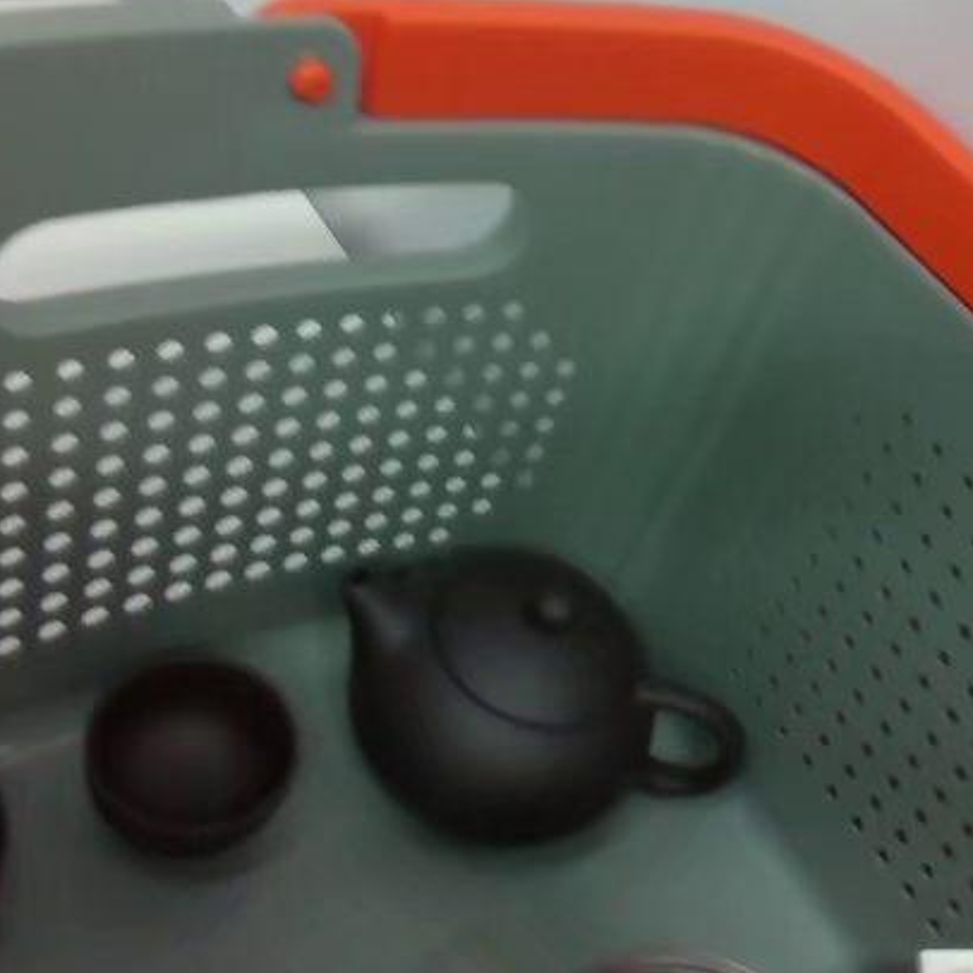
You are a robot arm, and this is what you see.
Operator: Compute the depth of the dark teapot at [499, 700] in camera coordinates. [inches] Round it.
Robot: 14 in
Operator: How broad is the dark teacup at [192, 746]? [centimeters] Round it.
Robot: 5 cm
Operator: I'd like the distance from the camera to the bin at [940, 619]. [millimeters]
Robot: 340 mm
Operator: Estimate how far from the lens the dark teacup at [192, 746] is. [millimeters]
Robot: 356 mm
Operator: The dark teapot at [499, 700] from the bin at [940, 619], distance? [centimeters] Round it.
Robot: 11 cm
